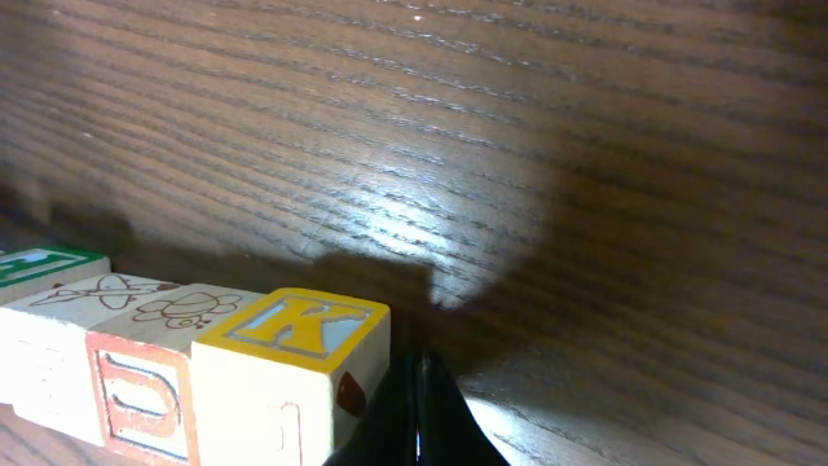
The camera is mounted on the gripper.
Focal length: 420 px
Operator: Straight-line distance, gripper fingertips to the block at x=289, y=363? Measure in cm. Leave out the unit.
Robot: 3.3
